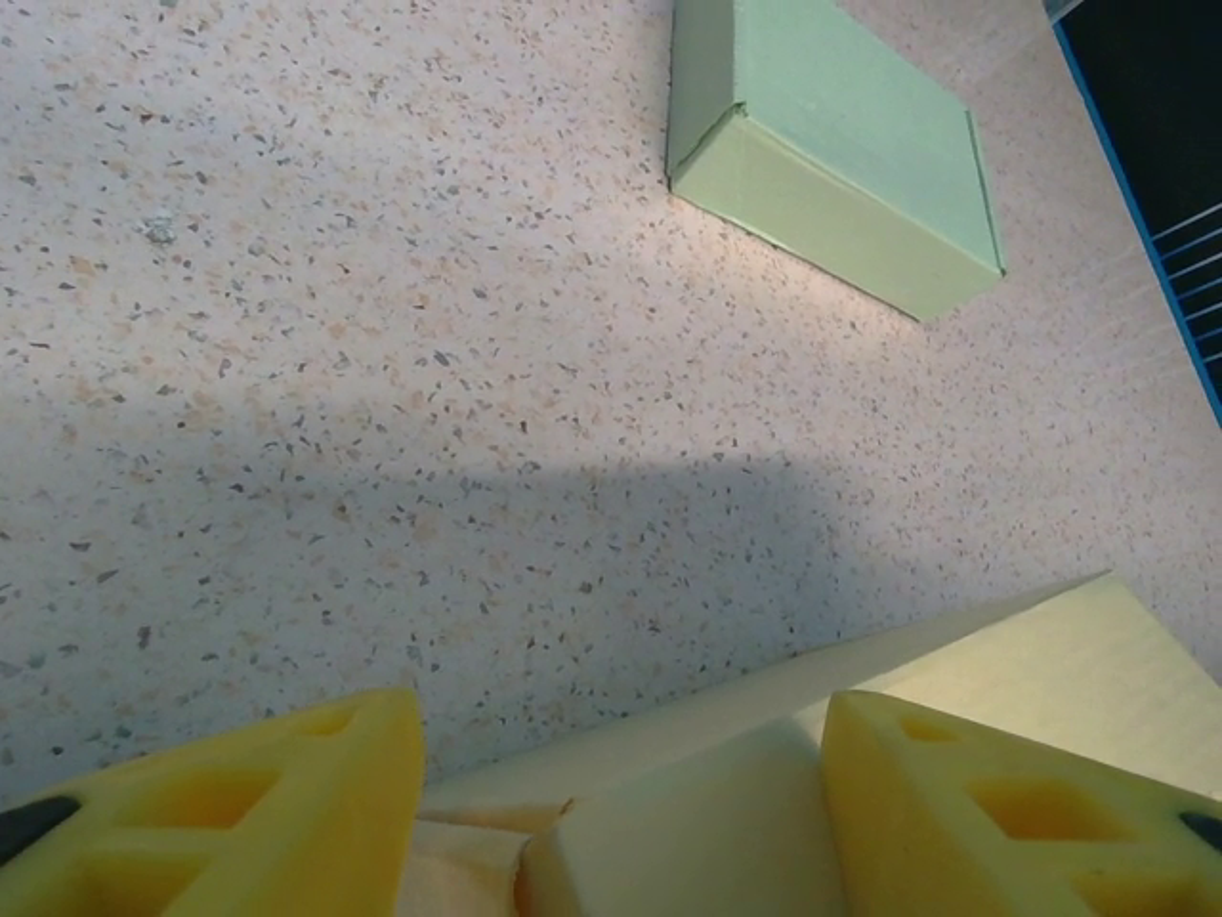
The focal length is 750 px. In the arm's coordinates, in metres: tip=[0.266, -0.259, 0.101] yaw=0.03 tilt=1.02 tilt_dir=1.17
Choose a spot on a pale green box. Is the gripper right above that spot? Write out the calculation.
Pale green box: at (812, 138)
Spot straight below the gripper: (621, 730)
Offset right in the image ≈ 0.114 m
Offset up in the image ≈ 0.210 m
Image right, in the arm's axes = (cos(yaw), sin(yaw)) = (cos(0.03), sin(0.03)) = (1.000, 0.030)
Image up, in the arm's axes = (-sin(yaw), cos(yaw)) = (-0.030, 1.000)
Move = offset right × image right + offset up × image up = 0.114 × (1.000, 0.030) + 0.210 × (-0.030, 1.000) = (0.108, 0.213) m
New position = tip + move = (0.266, -0.259) + (0.108, 0.213) = (0.374, -0.046) m
Length of the move = √(0.108² + 0.213²) = 0.239 m
Lined up (within 0.02 m)? 0.239 ≥ 0.02, so no
